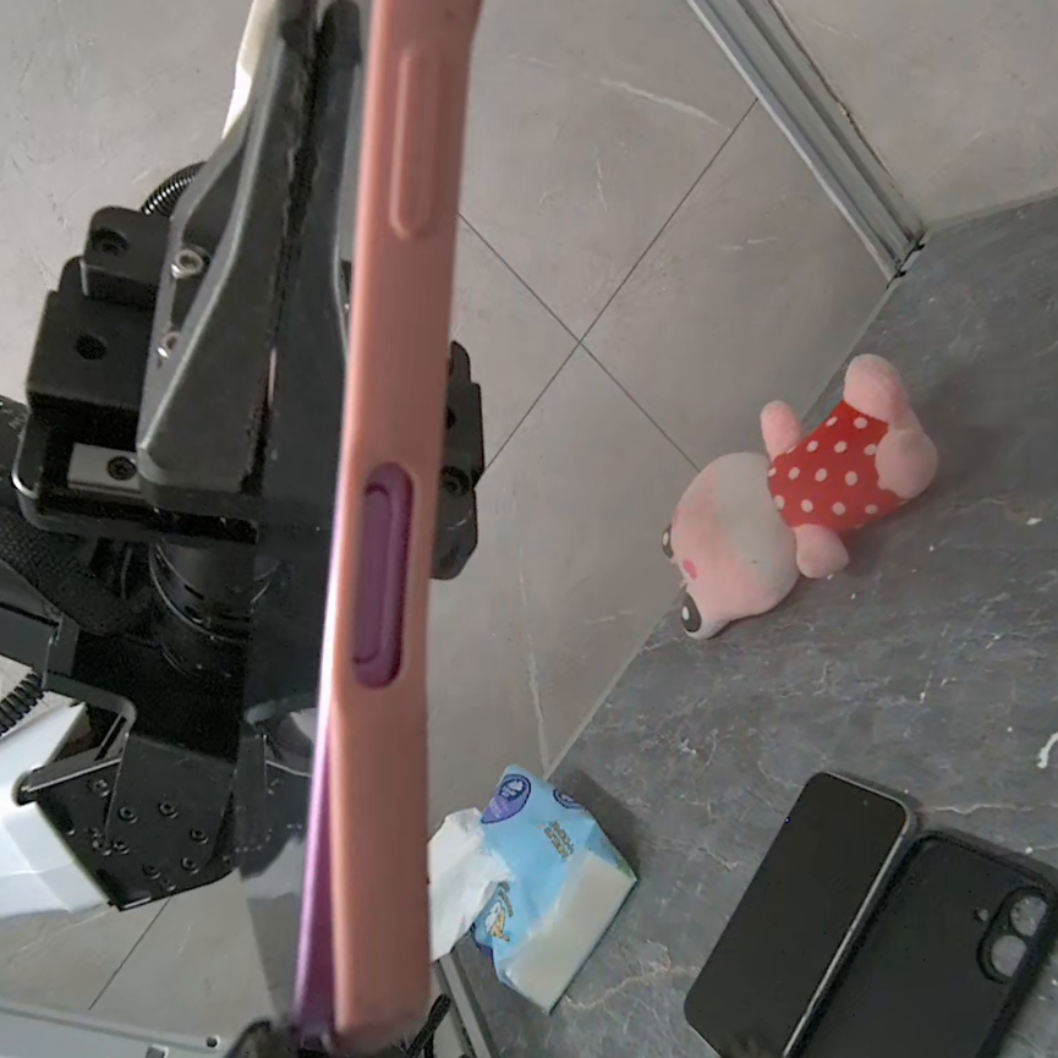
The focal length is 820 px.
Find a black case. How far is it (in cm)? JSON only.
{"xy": [911, 1024], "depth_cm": 34.8}
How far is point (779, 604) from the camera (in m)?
0.585
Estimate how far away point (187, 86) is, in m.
0.593
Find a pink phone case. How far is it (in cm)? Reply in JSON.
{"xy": [356, 713], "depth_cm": 8.3}
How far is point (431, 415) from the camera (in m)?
0.084
